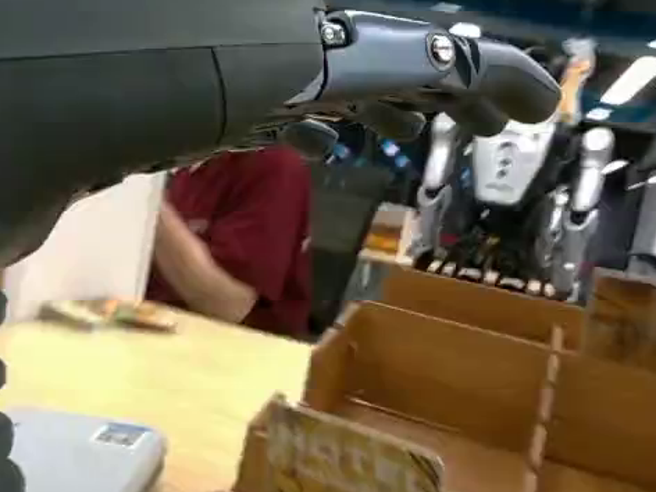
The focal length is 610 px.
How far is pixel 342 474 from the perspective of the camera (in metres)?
0.169

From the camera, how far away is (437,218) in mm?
2299

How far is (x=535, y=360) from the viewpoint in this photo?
26.0 cm

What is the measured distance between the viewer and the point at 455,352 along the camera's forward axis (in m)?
0.273

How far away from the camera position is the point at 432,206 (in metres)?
2.300

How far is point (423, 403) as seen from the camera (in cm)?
28.2

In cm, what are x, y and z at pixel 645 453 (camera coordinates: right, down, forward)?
(13.9, 9.1, 24.7)

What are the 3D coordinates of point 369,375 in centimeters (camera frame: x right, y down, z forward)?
(2.1, 6.3, 29.2)

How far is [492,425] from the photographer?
27.0 centimetres

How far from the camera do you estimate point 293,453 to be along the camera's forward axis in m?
0.175

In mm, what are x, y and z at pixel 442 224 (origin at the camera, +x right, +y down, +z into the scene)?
(447, -83, 2306)

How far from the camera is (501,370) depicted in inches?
10.47

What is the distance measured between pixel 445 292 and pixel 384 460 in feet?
0.503
